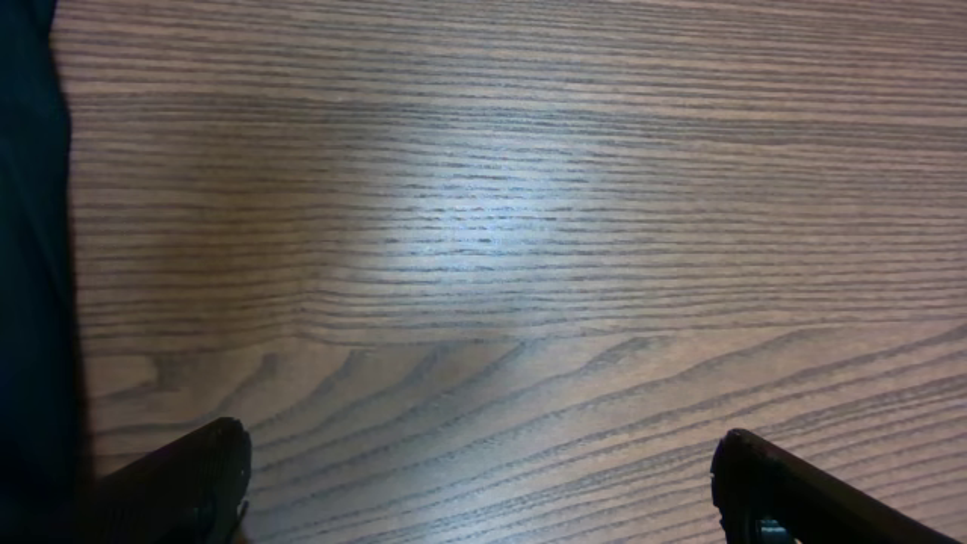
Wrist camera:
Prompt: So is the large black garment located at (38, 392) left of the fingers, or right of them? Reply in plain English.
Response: Should be left.

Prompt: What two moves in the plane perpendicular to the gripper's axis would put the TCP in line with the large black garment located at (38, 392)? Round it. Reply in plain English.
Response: Shift 0.14 m left and 0.03 m down.

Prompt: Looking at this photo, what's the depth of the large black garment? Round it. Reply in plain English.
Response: Estimated at 0.15 m.

